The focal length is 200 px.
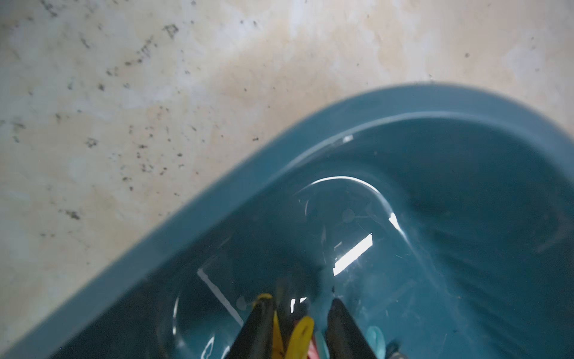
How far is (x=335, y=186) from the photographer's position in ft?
0.311

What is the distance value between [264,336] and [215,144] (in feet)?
0.256

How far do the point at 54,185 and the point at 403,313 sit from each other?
0.180 m

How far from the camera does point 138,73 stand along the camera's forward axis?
8.6 centimetres

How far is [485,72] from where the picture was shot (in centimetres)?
9.6

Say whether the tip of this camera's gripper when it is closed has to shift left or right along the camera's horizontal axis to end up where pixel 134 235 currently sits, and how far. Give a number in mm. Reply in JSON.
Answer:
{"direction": "left", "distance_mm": 76}

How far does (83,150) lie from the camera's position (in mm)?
89

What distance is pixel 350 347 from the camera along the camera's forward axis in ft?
0.212

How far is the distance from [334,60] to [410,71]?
0.117 feet

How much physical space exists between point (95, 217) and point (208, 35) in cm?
9.2

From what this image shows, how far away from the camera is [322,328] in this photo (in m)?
0.108

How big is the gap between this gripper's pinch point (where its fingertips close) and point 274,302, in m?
0.012

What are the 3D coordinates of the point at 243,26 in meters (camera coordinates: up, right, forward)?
(0.066, -0.022, 0.087)

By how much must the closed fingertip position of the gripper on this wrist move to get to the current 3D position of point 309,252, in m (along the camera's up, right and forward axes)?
(0.021, 0.008, 0.005)

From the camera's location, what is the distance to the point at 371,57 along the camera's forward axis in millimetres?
92

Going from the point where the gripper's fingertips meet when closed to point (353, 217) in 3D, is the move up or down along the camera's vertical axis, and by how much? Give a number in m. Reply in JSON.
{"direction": "up", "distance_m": 0.037}

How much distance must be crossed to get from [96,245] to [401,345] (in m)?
0.166

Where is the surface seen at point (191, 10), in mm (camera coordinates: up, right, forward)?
(70, -43, 85)

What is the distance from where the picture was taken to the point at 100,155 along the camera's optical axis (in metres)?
0.089

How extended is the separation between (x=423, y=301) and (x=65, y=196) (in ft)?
0.598

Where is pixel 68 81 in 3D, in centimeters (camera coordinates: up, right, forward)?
(4.2, -9.5, 8.5)

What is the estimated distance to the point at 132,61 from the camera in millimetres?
86
